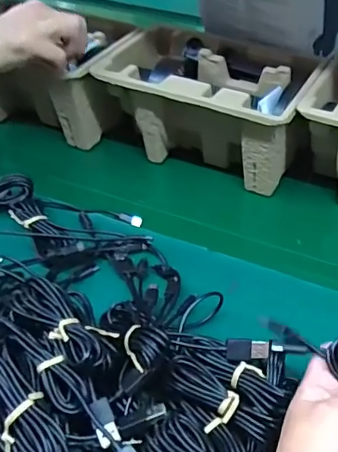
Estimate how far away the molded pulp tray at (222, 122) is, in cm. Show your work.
Opposite edges: (90, 69), (305, 132)
True size ≈ 26.0 cm
Size in pixels = √((305 - 90)² + (132 - 69)²) = 224 px
Focal length ≈ 520 px
Distance from the camera = focal length · true size / size in pixels = 520 · 26.0 / 224 = 60.4 cm
